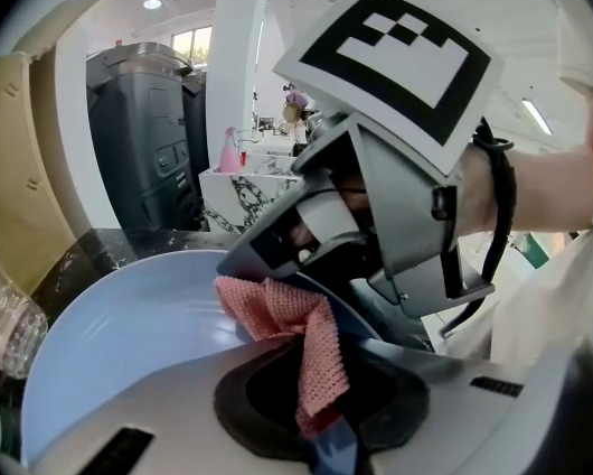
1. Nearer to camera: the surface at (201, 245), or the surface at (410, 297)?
the surface at (410, 297)
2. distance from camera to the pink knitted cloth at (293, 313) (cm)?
8.4 cm
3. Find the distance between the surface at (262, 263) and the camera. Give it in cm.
10.6 cm
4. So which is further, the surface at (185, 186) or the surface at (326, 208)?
the surface at (185, 186)
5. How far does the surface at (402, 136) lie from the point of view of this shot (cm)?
4.7 cm
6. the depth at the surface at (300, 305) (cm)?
8.5 cm
